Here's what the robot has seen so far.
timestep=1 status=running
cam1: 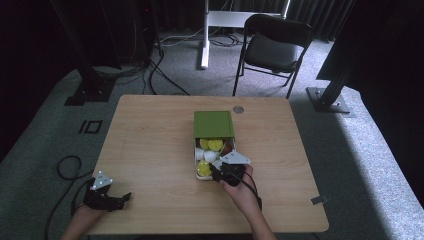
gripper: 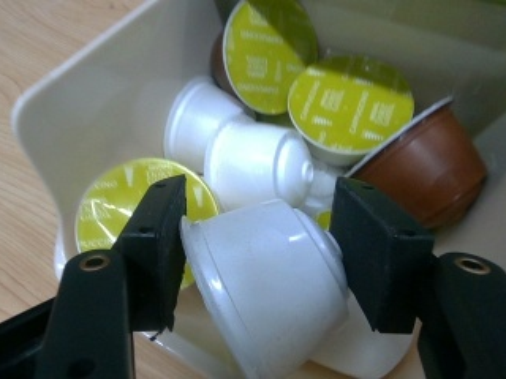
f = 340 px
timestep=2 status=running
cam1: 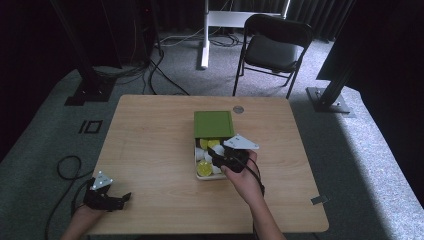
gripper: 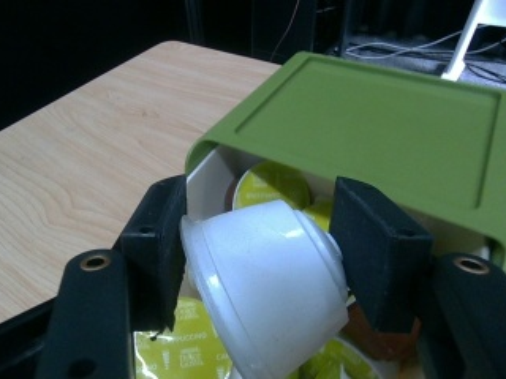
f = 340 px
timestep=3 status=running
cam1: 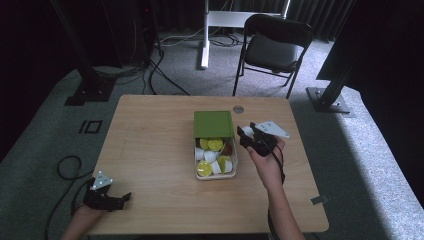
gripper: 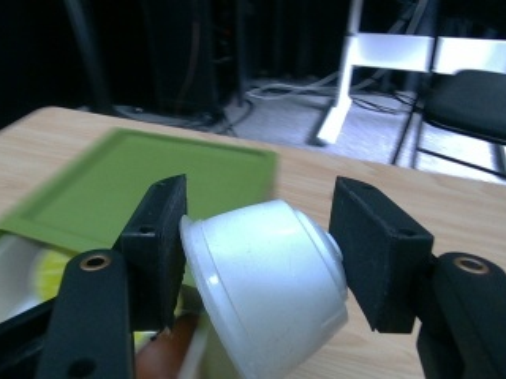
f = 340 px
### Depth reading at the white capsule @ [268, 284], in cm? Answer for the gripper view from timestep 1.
About 7.9 cm from the camera.

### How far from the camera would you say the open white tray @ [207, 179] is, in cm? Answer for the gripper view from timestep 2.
It's about 19.3 cm away.

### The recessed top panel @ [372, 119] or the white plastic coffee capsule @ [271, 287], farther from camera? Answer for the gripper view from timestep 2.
The recessed top panel is the more distant one.

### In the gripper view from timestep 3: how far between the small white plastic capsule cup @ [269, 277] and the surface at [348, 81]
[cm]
The distance is about 192.6 cm.

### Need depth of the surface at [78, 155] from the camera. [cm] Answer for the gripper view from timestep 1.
Roughly 12.3 cm from the viewpoint.

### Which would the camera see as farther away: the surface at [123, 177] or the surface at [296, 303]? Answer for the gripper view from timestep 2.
The surface at [123, 177], I'd say.

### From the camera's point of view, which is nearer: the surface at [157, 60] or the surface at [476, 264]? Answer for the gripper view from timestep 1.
The surface at [476, 264] is the nearer one.

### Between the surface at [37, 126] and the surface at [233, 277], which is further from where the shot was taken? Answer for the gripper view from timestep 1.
The surface at [37, 126] is the farther one.

